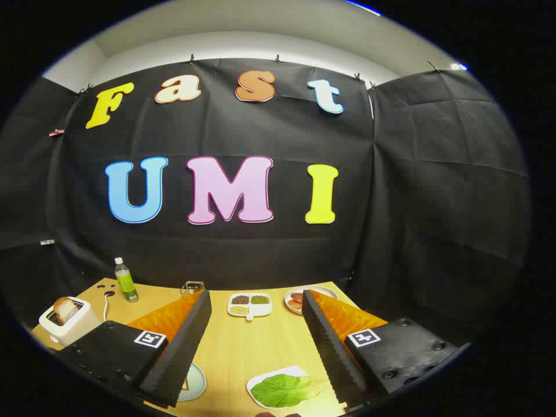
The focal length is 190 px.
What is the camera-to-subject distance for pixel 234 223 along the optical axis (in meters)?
0.76

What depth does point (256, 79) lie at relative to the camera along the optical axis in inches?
29.38

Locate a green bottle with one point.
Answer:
(125,281)

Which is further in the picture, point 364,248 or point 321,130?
point 364,248

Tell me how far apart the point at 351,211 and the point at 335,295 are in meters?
0.51

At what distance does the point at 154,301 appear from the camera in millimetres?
522

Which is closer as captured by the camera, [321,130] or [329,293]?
[329,293]

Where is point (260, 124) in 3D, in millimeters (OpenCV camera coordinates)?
(-68, -434, 773)

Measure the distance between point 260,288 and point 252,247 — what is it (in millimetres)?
239

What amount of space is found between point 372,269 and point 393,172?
63.1cm

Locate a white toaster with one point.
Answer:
(69, 324)

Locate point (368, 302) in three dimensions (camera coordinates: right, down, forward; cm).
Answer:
(55.9, 62.9, 91.7)

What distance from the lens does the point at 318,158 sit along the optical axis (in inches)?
33.90

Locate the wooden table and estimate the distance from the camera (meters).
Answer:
(244, 353), 0.335 meters

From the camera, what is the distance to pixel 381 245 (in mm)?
932

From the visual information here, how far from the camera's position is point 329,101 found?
0.87m

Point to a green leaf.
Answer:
(284, 390)

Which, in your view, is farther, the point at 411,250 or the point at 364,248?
the point at 364,248

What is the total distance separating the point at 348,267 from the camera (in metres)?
0.97

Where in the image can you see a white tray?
(257,380)

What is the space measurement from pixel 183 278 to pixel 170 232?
9.66 inches

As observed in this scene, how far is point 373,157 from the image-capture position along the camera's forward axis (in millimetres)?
971

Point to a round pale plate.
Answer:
(194, 383)
